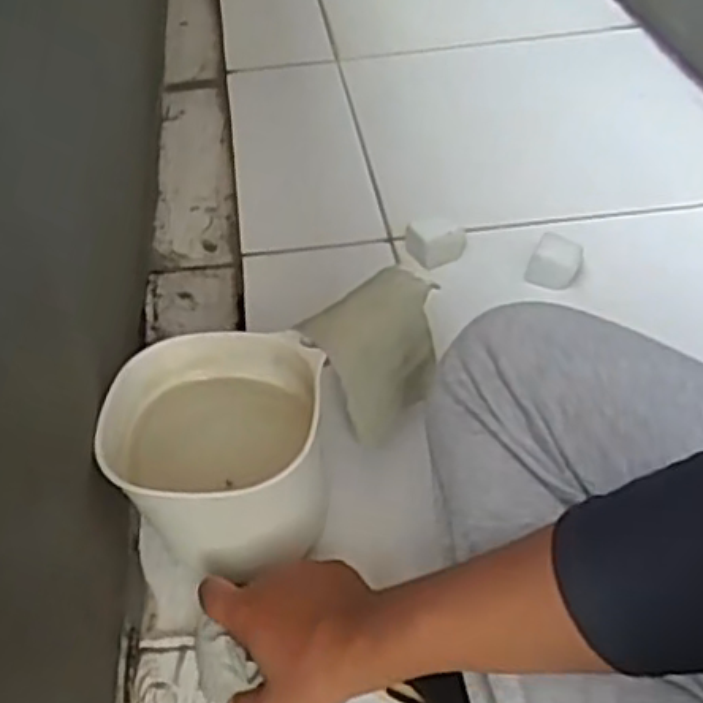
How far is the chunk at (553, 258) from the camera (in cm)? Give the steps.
Edges: (565, 237), (545, 288)
True size ≈ 5.0 cm
Size in the image = √((565 - 545)² + (288 - 237)²) = 55 px
Focal length ≈ 890 px
Depth = focal length × true size / size in the image = 890 × 5.0 / 55 = 80.9 cm
